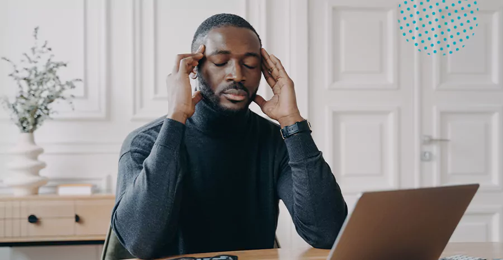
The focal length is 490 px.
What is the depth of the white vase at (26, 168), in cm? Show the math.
Endpoints: (26, 132), (26, 195)
True size ≈ 31.1 cm
Size in the image = 195 - 132 = 63 px
Distance = focal length · true size / size in the image = 490 · 31.1 / 63 = 241.9 cm
